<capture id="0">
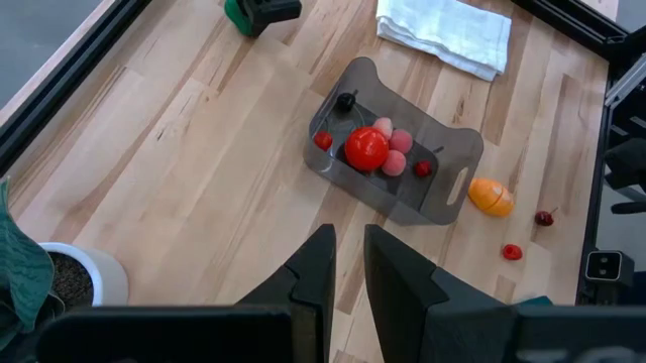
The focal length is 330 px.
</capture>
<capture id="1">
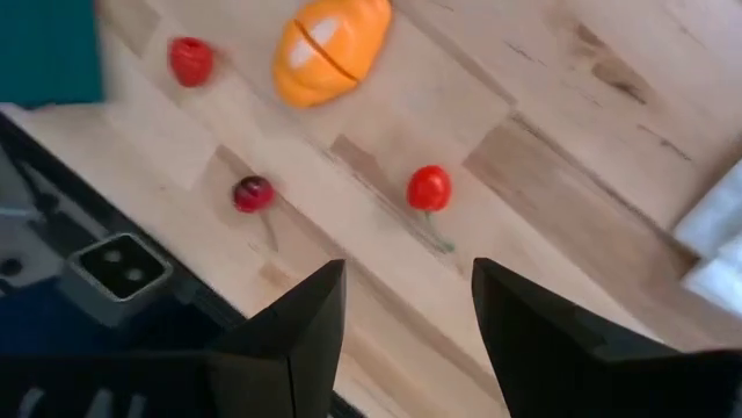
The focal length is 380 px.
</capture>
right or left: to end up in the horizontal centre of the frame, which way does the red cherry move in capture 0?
left
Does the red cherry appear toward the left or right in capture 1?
left
